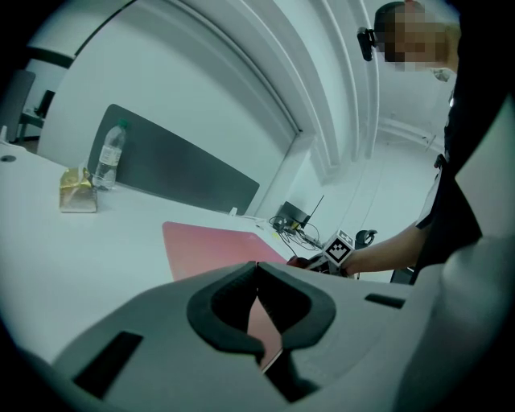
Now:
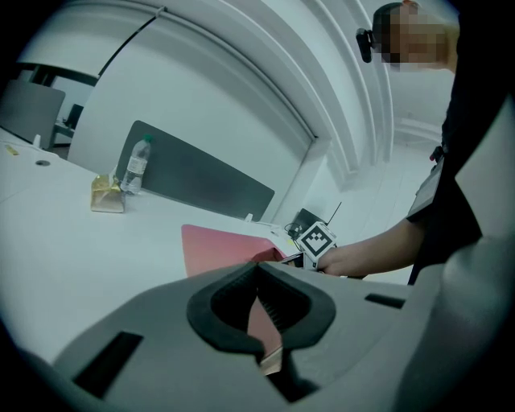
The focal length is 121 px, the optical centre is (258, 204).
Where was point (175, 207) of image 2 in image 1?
[154, 202]
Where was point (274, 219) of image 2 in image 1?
[258, 212]
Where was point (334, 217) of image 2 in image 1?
[316, 210]
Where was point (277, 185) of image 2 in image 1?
[261, 178]
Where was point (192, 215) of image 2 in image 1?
[173, 211]
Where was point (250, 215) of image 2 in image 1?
[235, 209]
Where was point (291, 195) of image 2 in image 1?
[275, 188]
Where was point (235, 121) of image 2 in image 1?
[219, 109]
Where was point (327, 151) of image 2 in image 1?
[310, 145]
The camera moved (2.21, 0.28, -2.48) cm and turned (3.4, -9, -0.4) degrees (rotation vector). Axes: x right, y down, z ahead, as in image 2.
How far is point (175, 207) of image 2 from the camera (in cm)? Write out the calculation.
In image 1: (154, 202)
Lens distortion: too large to triangulate
Estimated depth: about 43.5 cm
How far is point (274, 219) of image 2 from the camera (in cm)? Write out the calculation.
In image 1: (258, 212)
Lens distortion: small
Corrected for the turn = (258, 212) rotated by (-3.4, 9, 0.4) degrees = (277, 219)
Shift in x = 277 - 274 = 3 px, too small to triangulate
Estimated depth: about 129.5 cm
